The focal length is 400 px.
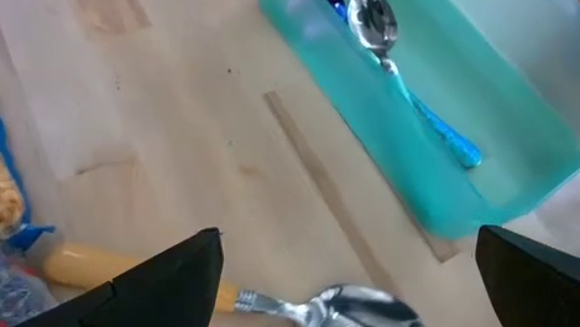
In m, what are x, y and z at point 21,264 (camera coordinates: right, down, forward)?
(-0.116, 0.044, 0.181)

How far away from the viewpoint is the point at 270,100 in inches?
10.94

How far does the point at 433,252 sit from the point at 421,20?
20.6cm

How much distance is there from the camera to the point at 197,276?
0.089 metres

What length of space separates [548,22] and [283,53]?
0.204 m

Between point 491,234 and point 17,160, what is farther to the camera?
point 17,160

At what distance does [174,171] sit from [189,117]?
0.129ft

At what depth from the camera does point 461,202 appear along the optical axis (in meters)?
0.202

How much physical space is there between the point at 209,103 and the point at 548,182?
9.68 inches

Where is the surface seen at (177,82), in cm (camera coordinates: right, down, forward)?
(-7.3, -5.3, 27.4)

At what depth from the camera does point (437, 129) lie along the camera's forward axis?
0.284m

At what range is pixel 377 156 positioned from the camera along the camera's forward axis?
261mm

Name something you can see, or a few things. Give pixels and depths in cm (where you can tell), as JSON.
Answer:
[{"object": "iridescent blue handle", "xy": [453, 140], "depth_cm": 27.8}, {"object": "yellow handle", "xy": [114, 268]}]

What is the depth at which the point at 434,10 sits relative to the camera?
35.3cm

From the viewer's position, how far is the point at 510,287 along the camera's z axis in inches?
3.44

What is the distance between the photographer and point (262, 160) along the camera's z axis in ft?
0.836

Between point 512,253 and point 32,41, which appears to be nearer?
point 512,253

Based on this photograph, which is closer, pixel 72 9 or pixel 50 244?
pixel 50 244
